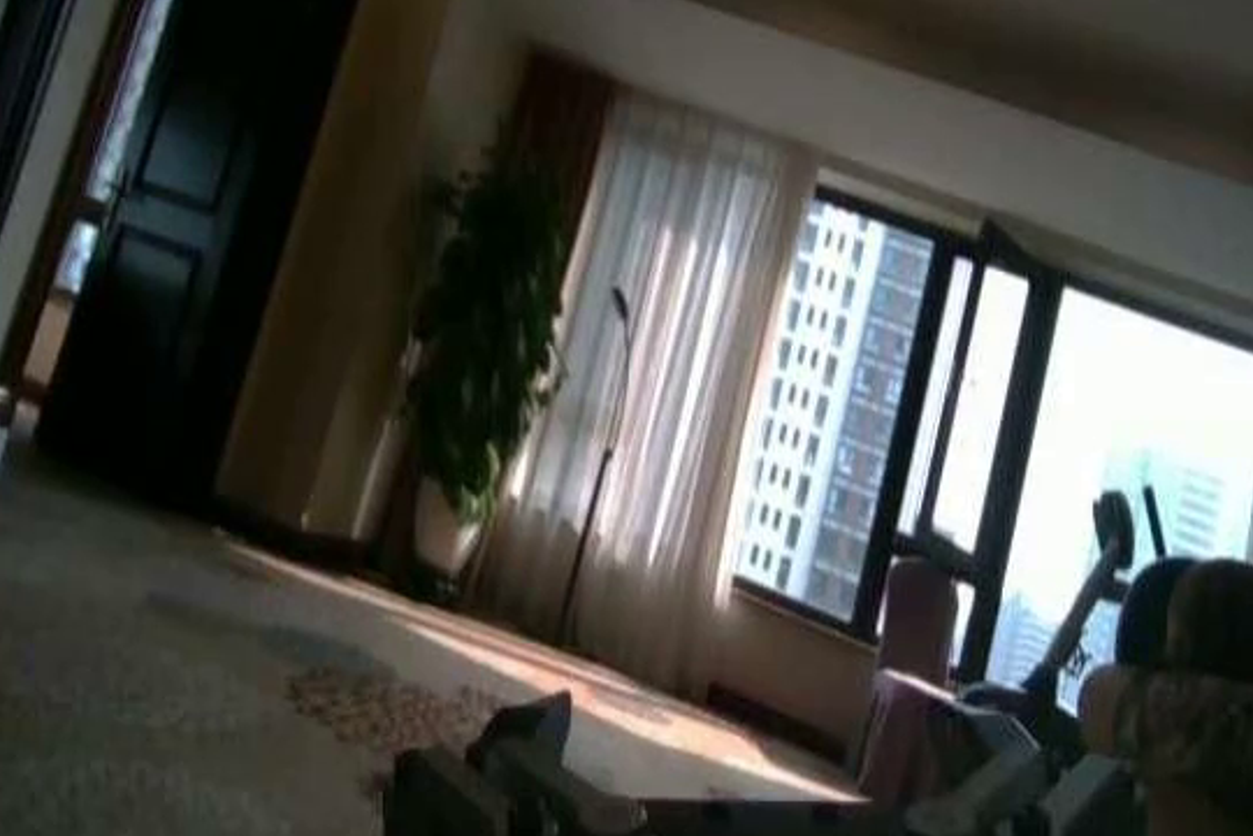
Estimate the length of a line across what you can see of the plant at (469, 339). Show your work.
Actual size ≈ 63.5 cm
Edge pixels: (413, 334), (556, 349)
Apparent size = sqrt((556 - 413)^2 + (349 - 334)^2) = 144 px
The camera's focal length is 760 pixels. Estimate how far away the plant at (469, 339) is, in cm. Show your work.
Depth = focal length * actual size / apparent size = 760 * 63.5 / 144 = 335.1 cm
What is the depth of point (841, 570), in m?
4.077
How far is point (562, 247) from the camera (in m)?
3.532
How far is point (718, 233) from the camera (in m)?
4.155
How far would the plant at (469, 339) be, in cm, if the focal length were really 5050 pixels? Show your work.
Depth = focal length * actual size / apparent size = 5050 * 63.5 / 144 = 2226.9 cm
